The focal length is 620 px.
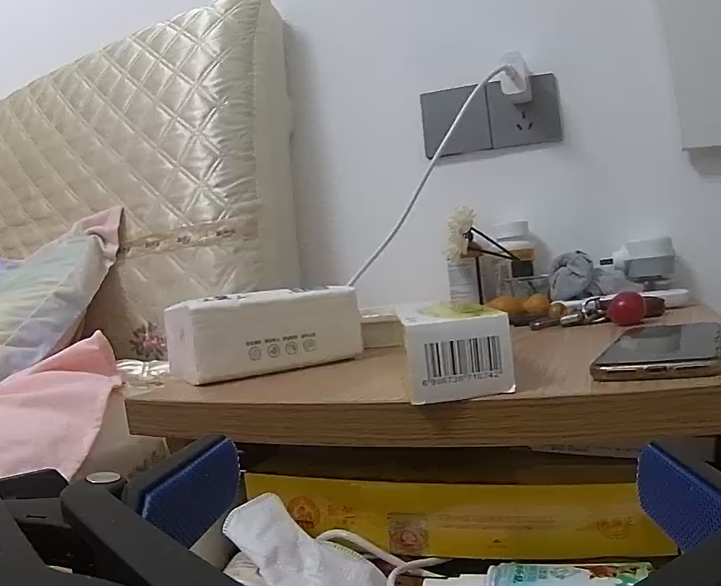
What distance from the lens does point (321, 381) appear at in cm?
38.9

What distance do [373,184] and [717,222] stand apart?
16.68 inches

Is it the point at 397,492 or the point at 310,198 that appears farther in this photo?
the point at 310,198

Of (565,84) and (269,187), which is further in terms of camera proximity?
(269,187)

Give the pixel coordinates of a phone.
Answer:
[663,348]

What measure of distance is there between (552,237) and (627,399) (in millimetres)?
460

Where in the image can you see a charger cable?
(420, 178)

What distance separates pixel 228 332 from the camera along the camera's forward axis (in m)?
0.42

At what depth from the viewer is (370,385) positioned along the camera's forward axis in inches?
14.17

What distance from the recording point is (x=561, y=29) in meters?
0.67

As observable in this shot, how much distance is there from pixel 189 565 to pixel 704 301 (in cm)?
68.9

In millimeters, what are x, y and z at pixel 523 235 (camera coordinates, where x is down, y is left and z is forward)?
(-65, -182, 678)

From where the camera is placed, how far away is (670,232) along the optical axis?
636 millimetres

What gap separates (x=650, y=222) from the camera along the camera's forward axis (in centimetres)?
64.6

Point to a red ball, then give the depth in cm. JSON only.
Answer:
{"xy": [628, 307], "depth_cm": 47.5}

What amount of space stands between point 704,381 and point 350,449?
8.73 inches

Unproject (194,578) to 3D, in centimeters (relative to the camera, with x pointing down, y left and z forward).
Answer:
(3.4, 2.0, 6.7)

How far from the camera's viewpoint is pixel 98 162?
0.81 metres

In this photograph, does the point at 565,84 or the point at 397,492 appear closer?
the point at 397,492

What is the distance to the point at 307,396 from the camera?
0.35m
